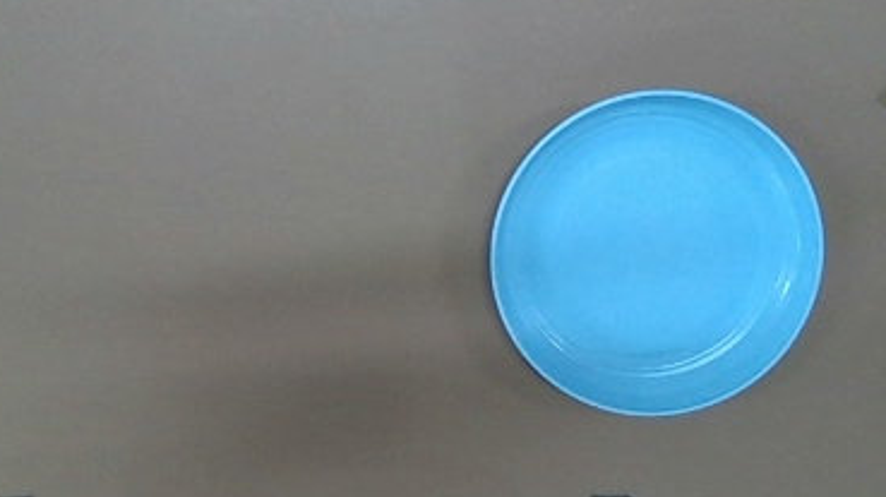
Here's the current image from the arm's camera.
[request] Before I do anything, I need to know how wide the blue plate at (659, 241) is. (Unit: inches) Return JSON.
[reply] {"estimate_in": 7.8}
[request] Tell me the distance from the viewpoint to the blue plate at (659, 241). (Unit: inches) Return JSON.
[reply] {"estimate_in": 22.4}
